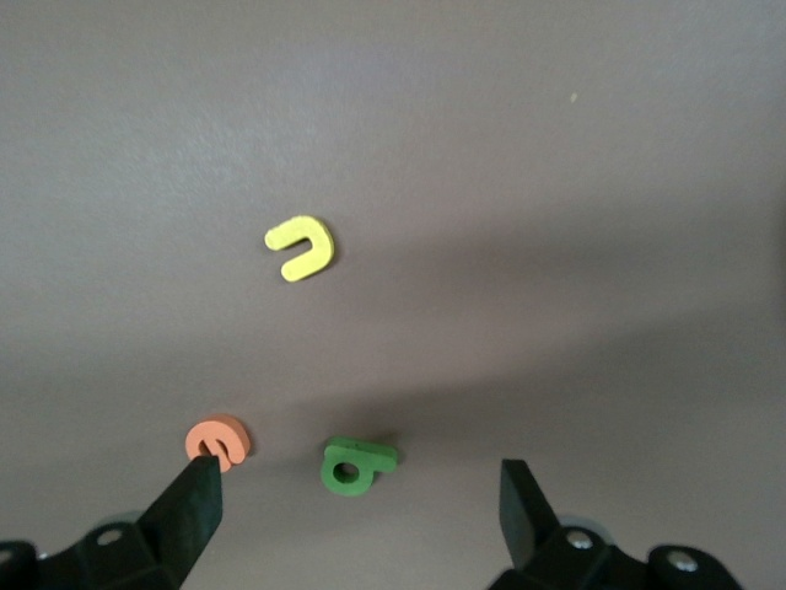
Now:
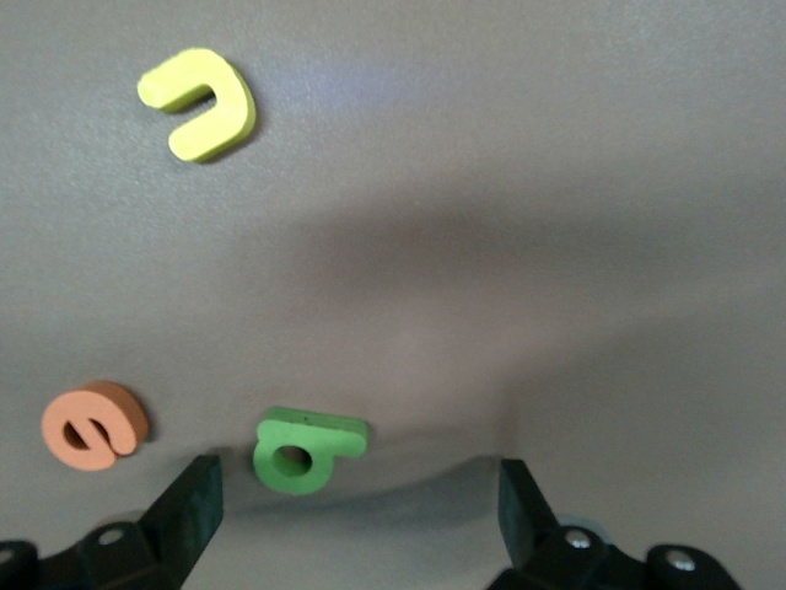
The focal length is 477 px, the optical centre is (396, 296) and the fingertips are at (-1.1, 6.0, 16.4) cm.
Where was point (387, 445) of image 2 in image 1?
[411, 464]
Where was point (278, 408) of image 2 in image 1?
[338, 437]
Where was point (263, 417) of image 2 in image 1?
[328, 443]
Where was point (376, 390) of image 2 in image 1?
[404, 427]
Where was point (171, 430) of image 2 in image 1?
[266, 449]
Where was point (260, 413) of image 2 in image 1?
[327, 440]
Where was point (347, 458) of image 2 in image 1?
[383, 473]
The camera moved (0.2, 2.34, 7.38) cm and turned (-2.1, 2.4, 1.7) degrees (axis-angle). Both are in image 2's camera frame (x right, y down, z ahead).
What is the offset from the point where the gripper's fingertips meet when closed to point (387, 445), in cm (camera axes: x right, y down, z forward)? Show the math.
Same point in image 1: (411, 464)
Lens distortion: small
Corrected for the turn = (411, 464) rotated by (2.1, -2.4, -1.7) degrees = (396, 444)
Disparity in x = 396 - 387 = 9 px, too small to triangulate
Estimated depth ≈ 14.8 cm
Right of the camera = (x - centre x) * depth / focal length = (387 - 396) * 14.8 / 477 = -0.3 cm
Down from the camera = (y - centre y) * depth / focal length = (445 - 296) * 14.8 / 477 = 4.6 cm
From the fingertips = (right, down, depth) - fingertips = (-0.3, 4.6, 14.8) - (-1.1, 6.0, 16.4) = (0.8, -1.4, -1.6) cm
Between the fingers? maybe
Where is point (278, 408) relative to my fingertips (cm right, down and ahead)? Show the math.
Same point in image 1: (338, 437)
Lens distortion: small
Corrected for the turn = (338, 437) rotated by (2.1, -2.4, -1.7) degrees = (322, 421)
Disparity in x = 322 - 278 = 44 px
Pixels from centre = 322 - 396 = -74 px
Depth = (focal length * move right - pixels from centre * move ahead) / disparity = (477 * 0.2 - (-74) * 7.38) / 44 = (95.4 - (-546.12)) / 44 = 641.52 / 44 = 14.6 cm
Right of the camera = (x - centre x) * depth / focal length = (278 - 396) * 14.6 / 477 = -3.6 cm
Down from the camera = (y - centre y) * depth / focal length = (408 - 296) * 14.6 / 477 = 3.4 cm
From the fingertips = (right, down, depth) - fingertips = (-3.6, 3.4, 14.6) - (-1.1, 6.0, 16.4) = (-2.5, -2.6, -1.8) cm
Between the fingers? no
